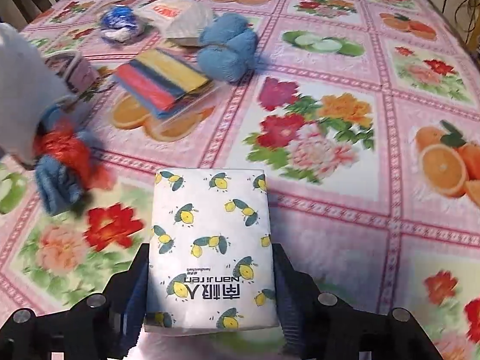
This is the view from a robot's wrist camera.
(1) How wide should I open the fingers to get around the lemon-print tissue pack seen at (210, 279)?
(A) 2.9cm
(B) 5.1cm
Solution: (B)
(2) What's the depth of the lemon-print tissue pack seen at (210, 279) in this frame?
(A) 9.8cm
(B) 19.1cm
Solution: (A)
